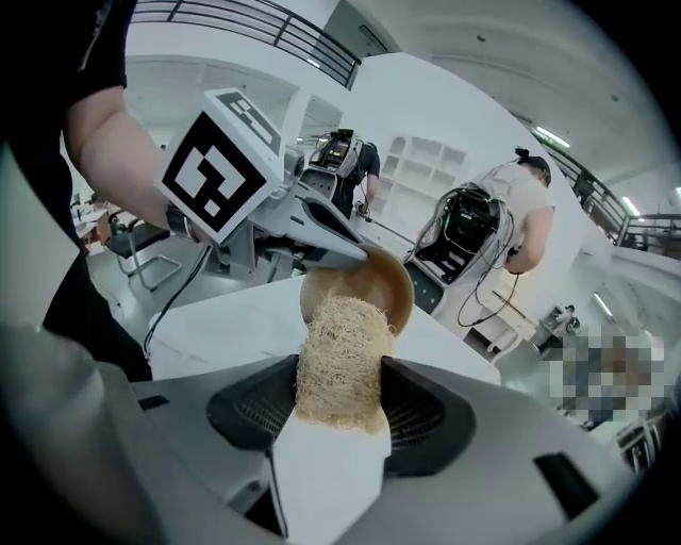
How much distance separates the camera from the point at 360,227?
1692 millimetres.

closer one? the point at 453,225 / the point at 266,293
The point at 266,293.

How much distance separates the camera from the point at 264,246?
129 millimetres.

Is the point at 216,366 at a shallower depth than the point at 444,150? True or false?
True.

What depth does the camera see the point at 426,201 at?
1698 millimetres.

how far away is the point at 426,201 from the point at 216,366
2217 millimetres.

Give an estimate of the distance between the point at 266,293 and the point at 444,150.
2233 millimetres.

